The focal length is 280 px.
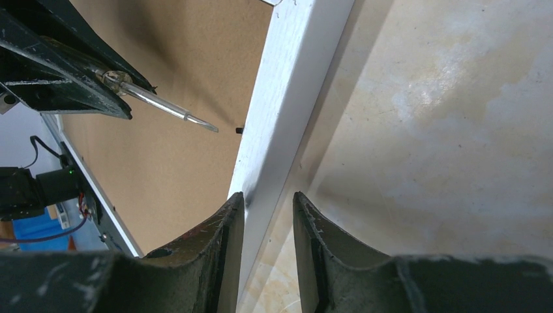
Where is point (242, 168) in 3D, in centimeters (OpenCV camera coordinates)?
(-1.8, 0.5, 14.7)

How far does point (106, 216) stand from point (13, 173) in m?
0.164

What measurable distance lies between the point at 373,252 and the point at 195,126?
0.137m

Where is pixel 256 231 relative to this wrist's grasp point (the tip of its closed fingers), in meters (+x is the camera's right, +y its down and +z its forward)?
(-0.009, 0.025, 0.027)

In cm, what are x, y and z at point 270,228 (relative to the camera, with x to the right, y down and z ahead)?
(-0.4, 4.6, 18.6)

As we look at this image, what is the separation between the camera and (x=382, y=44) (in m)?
0.107

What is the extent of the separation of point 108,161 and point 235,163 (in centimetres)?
26.4

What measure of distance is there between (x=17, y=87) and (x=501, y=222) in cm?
26.0

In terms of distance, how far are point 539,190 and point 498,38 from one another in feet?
0.159

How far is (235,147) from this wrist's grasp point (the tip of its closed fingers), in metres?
0.034

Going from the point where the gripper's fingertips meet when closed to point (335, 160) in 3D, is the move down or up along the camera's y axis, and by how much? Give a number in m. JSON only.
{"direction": "up", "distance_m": 0.020}

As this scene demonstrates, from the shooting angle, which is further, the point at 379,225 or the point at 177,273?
the point at 379,225

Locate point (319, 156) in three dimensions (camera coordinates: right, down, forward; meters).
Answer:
(0.021, -0.001, 0.143)

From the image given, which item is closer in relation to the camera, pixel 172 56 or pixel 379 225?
pixel 379 225

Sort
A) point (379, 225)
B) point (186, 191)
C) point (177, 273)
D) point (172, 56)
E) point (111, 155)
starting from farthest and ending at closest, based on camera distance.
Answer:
1. point (111, 155)
2. point (186, 191)
3. point (172, 56)
4. point (379, 225)
5. point (177, 273)

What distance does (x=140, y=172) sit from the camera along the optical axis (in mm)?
275

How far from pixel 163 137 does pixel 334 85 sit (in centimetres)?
14.6

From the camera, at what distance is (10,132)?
69.6 cm

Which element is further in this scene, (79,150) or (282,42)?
(79,150)

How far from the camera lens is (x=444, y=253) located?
112mm

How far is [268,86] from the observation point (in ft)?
0.392

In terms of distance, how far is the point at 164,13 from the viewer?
0.171m

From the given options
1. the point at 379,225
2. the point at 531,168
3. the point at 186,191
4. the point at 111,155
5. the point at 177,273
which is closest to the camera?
the point at 177,273

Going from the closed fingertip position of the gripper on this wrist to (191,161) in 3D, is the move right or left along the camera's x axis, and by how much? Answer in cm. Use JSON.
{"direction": "left", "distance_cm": 5.5}

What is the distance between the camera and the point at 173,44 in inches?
6.80

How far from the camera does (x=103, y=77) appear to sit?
0.528 ft

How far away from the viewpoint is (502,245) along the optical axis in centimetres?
9.8
